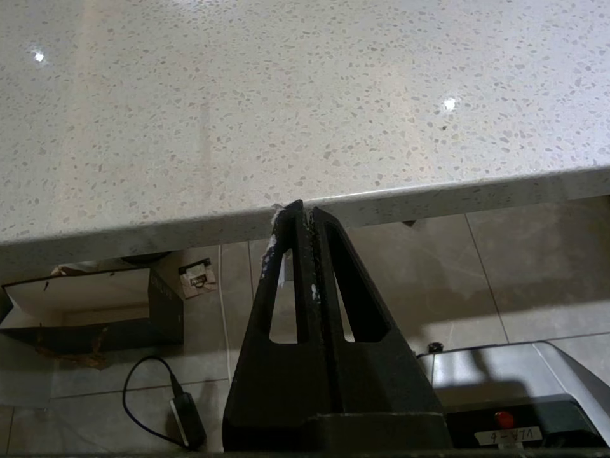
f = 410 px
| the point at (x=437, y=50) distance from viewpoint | 0.260 m |
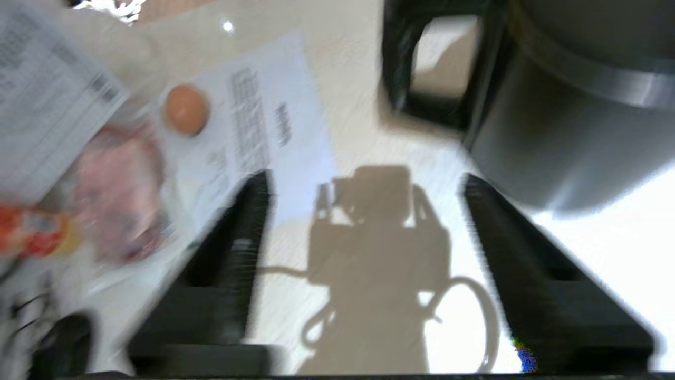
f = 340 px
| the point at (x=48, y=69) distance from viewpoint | 0.369 m |
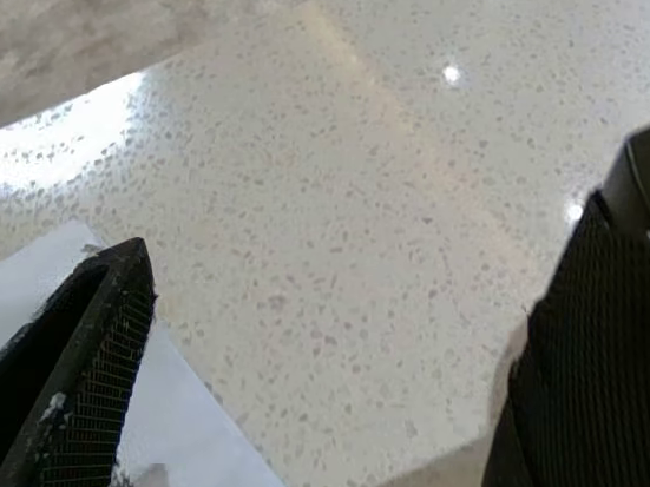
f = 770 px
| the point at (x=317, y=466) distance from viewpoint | 0.237 m |
